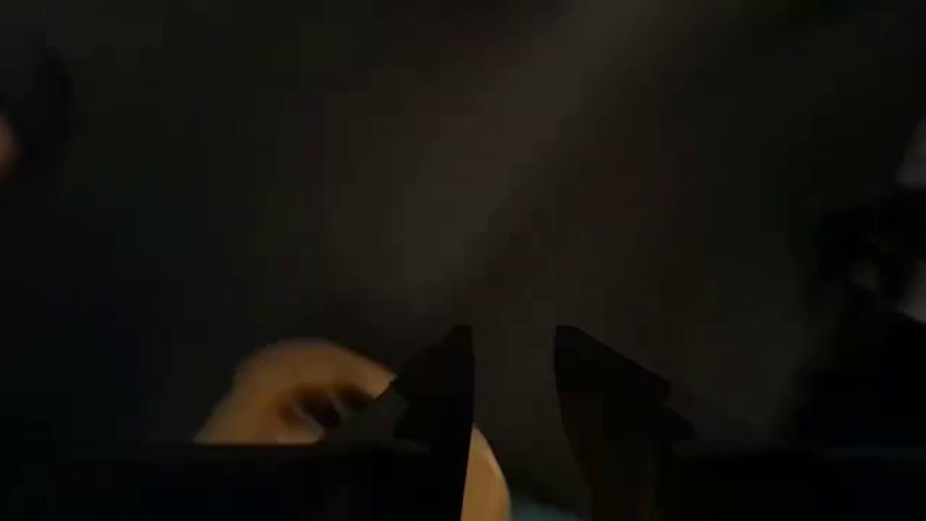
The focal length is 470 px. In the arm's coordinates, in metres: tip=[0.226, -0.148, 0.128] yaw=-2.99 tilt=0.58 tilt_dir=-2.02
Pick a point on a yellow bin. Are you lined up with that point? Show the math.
Yellow bin: pixel (290, 391)
Spot straight below the gripper: (394, 332)
Offset right in the picture ≈ -0.049 m
Offset up in the picture ≈ -0.021 m
Picture right, in the arm's axes = (cos(yaw), sin(yaw)) = (cos(-2.99), sin(-2.99)) = (-0.989, -0.151)
Picture up, in the arm's axes = (-sin(yaw), cos(yaw)) = (0.151, -0.989)
Move = offset right × picture right + offset up × picture up = -0.049 × (-0.989, -0.151) + (-0.021) × (0.151, -0.989) = (0.045, 0.028) m
New position = tip + move = (0.226, -0.148) + (0.045, 0.028) = (0.271, -0.120) m
Distance to move = √(0.045² + 0.028²) = 0.053 m
Lined up (within 0.02 m)? 0.053 ≥ 0.02, so no
